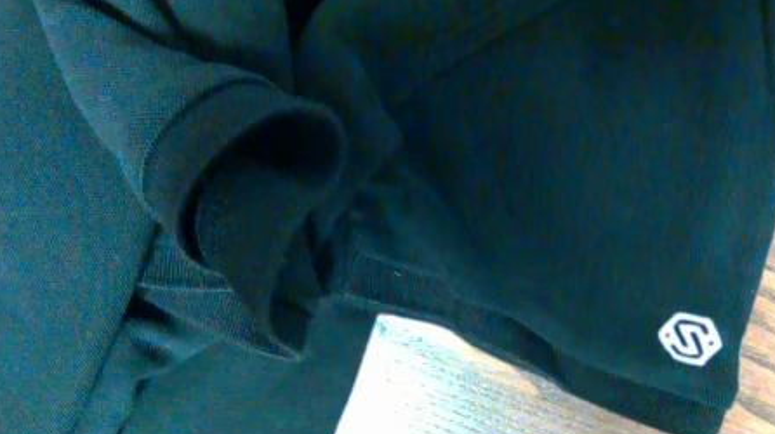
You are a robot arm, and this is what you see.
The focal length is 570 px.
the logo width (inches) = 0.7
